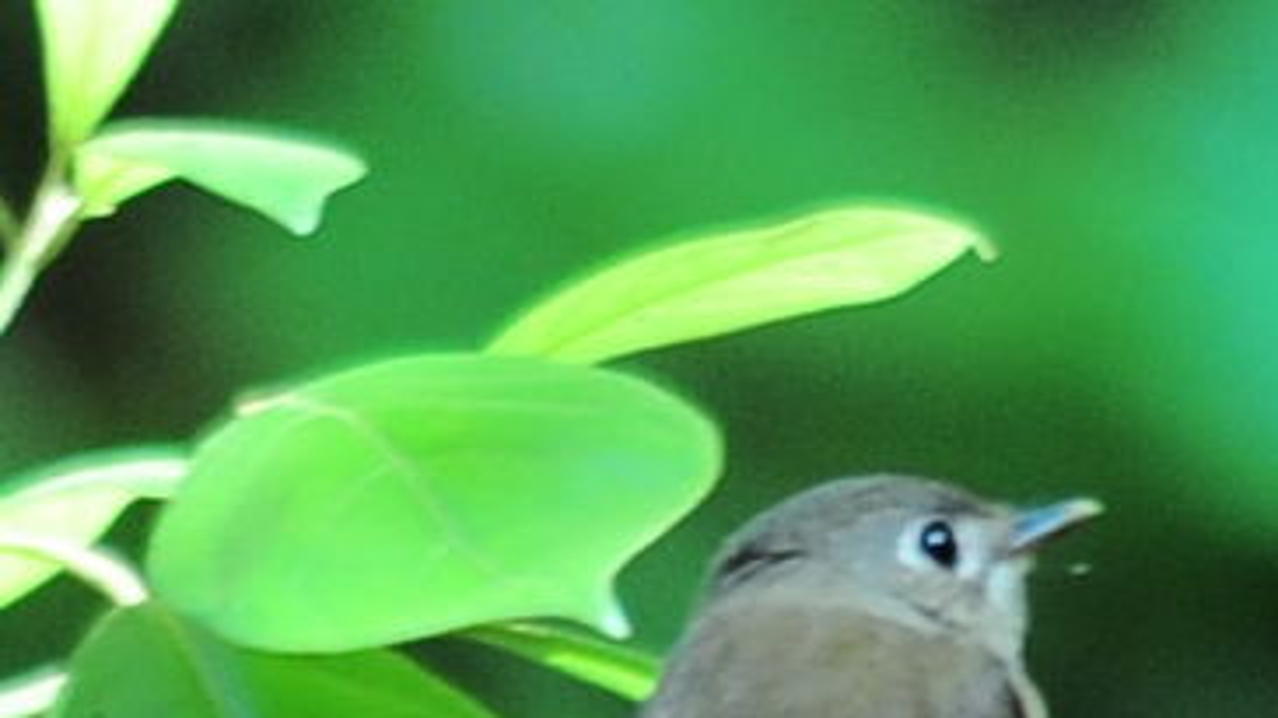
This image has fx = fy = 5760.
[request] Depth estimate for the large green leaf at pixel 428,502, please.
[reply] ~65 cm.
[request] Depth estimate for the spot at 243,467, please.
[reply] ~67 cm.
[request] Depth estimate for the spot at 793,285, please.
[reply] ~72 cm.
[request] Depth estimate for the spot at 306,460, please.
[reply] ~67 cm.
